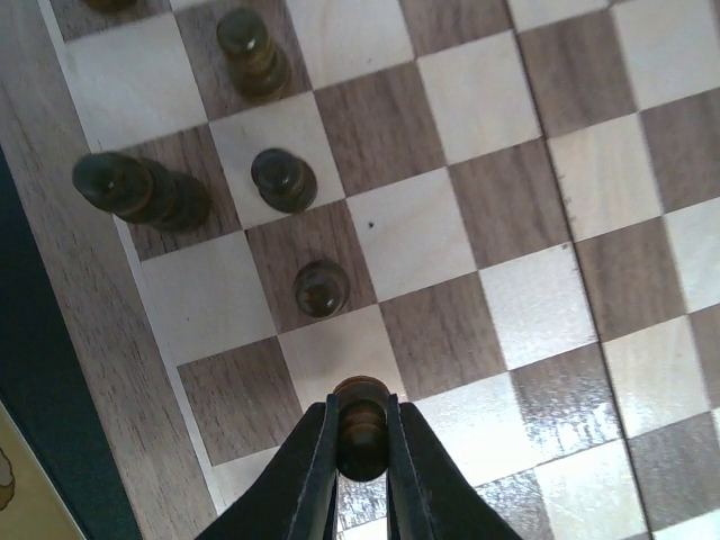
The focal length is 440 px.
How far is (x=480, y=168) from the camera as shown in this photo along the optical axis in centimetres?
12.4

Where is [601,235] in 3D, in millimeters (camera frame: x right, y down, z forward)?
(69, -11, 127)

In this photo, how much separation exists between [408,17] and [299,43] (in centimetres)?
3.1

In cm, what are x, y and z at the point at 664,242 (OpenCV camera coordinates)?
(8.9, -0.9, 12.8)

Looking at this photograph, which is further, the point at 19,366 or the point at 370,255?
the point at 19,366

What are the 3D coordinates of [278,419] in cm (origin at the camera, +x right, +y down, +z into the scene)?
(-2.4, 4.2, 12.6)

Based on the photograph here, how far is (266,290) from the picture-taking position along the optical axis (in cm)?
12.3

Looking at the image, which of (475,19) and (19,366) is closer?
(475,19)

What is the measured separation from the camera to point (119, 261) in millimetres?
121

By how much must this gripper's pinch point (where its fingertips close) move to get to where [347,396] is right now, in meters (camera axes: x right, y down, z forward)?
(-0.004, -0.006, 0.003)

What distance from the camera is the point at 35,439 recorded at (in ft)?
0.479

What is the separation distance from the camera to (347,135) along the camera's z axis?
0.121 m

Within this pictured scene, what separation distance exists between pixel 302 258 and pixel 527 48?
0.282ft

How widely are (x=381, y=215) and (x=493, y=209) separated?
0.032 meters

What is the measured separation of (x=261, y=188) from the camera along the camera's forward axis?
9.7cm

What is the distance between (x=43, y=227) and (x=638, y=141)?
0.169 m

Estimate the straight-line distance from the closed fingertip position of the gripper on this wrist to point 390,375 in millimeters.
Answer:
32

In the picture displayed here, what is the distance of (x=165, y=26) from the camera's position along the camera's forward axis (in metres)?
0.118

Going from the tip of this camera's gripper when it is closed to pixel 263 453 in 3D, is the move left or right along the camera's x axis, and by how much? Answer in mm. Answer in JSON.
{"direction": "left", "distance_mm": 29}

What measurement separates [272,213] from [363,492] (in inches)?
3.33

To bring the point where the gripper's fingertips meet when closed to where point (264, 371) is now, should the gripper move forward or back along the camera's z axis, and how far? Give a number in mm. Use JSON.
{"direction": "forward", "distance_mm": 29}

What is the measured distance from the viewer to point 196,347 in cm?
12.3

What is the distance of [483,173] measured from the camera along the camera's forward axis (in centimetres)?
12.4
